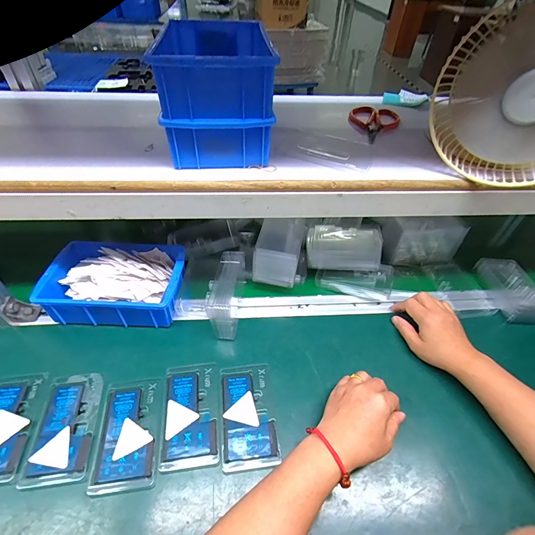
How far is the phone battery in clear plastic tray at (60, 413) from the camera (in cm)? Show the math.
Edges: (92, 373), (48, 486)
Actual size ~ 15.2 cm
Apparent size = sqrt((92 - 48)**2 + (486 - 373)**2) = 121 px
Focal length ~ 310 px
Distance from the camera = focal length * actual size / apparent size = 310 * 15.2 / 121 = 38.9 cm
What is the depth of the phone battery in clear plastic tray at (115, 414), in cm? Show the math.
Edges: (131, 382), (119, 493)
Actual size ~ 13.8 cm
Apparent size = sqrt((131 - 119)**2 + (493 - 382)**2) = 112 px
Distance from the camera = focal length * actual size / apparent size = 310 * 13.8 / 112 = 38.2 cm
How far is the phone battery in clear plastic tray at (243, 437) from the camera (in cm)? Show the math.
Edges: (242, 366), (254, 469)
Actual size ~ 13.7 cm
Apparent size = sqrt((254 - 242)**2 + (469 - 366)**2) = 104 px
Distance from the camera = focal length * actual size / apparent size = 310 * 13.7 / 104 = 40.8 cm
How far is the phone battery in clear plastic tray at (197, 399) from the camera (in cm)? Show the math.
Edges: (184, 367), (190, 469)
Actual size ~ 13.3 cm
Apparent size = sqrt((190 - 184)**2 + (469 - 367)**2) = 102 px
Distance from the camera = focal length * actual size / apparent size = 310 * 13.3 / 102 = 40.4 cm
